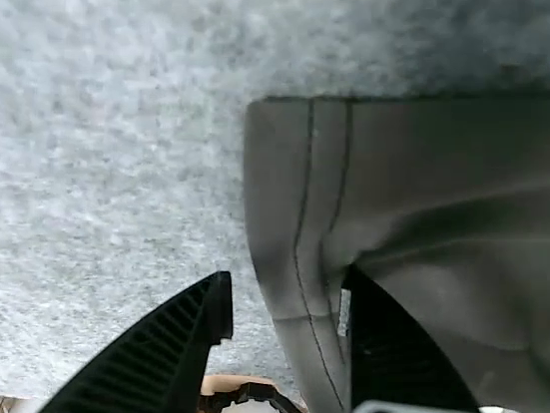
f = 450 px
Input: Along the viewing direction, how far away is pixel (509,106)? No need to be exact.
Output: approx. 3 in
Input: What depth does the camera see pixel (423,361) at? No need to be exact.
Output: approx. 4 in
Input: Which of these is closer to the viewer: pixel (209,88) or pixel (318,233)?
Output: pixel (209,88)
